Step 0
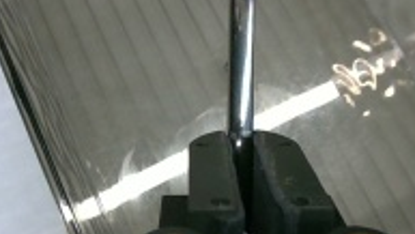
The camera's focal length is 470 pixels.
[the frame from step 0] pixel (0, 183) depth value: 19 centimeters
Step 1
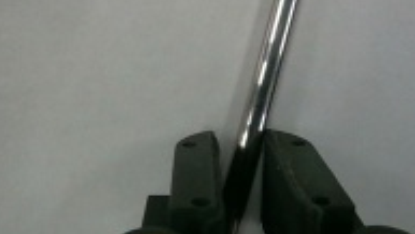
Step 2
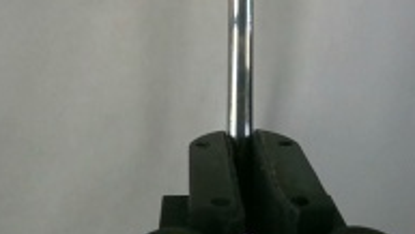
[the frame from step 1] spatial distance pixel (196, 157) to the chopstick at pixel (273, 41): 4 centimeters
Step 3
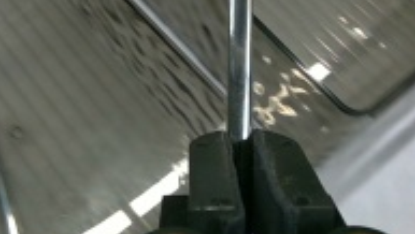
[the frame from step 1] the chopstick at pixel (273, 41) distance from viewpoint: 11 centimeters
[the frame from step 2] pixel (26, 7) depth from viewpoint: 15 centimeters
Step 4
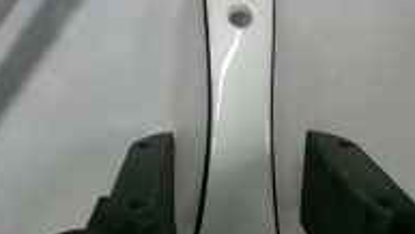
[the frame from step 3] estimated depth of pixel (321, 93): 20 centimeters
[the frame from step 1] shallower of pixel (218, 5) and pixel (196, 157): Pixel (196, 157)
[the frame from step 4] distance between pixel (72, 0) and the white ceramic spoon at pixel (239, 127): 5 centimeters
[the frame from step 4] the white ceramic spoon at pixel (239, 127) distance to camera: 11 centimeters
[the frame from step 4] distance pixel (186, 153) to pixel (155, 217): 5 centimeters
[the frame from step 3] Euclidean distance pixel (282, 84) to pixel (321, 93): 3 centimeters
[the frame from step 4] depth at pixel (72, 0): 12 centimeters
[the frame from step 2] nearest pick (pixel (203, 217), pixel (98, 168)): Pixel (203, 217)
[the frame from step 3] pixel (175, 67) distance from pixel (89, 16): 9 centimeters
